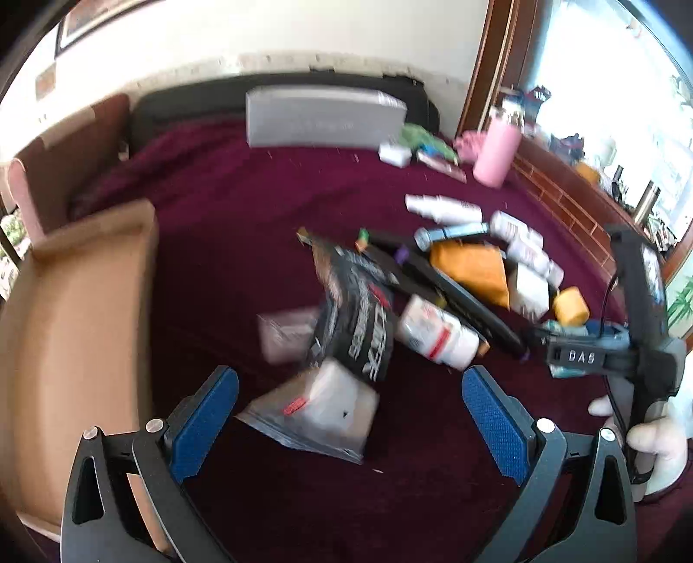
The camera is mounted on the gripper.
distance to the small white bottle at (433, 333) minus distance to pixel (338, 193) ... -6.8 inches
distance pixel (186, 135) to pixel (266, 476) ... 27.9 inches
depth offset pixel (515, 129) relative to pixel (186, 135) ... -4.7 inches
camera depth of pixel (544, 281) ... 10.4 inches
